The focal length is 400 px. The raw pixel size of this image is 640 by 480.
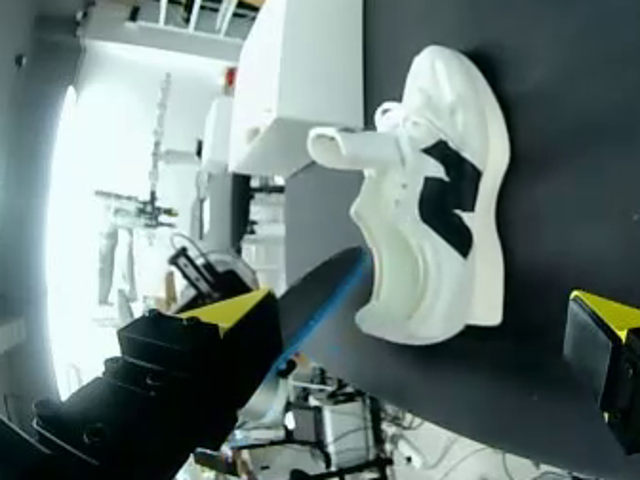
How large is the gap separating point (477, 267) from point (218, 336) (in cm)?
28.3

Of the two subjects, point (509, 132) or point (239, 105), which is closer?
point (509, 132)

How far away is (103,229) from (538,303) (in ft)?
5.720

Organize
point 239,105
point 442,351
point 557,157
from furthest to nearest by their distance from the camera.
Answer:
point 239,105 > point 442,351 > point 557,157

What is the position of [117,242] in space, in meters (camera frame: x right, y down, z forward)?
(-0.916, 0.057, 1.654)

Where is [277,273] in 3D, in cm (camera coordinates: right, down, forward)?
(-41.5, 32.2, 384.8)

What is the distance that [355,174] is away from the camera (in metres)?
0.616

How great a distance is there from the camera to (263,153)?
2.344ft

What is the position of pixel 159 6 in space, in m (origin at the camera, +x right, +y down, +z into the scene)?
(-2.359, -2.871, 4.462)

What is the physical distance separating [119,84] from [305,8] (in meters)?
4.838

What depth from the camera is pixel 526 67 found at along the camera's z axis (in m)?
0.303

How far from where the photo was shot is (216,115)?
5.791ft

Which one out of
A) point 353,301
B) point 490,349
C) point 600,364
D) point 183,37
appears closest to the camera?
point 600,364

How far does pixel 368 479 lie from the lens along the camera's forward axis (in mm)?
2070

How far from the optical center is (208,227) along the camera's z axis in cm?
238.0

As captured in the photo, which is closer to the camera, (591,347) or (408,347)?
(591,347)

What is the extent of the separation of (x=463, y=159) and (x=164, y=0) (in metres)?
4.722

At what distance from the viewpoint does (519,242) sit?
1.059ft

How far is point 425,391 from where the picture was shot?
0.458 meters

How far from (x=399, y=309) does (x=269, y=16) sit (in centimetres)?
60.8

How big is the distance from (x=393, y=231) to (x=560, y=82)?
0.197 m

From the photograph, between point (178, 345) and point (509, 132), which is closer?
point (178, 345)

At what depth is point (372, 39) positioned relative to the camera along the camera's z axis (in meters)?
0.575
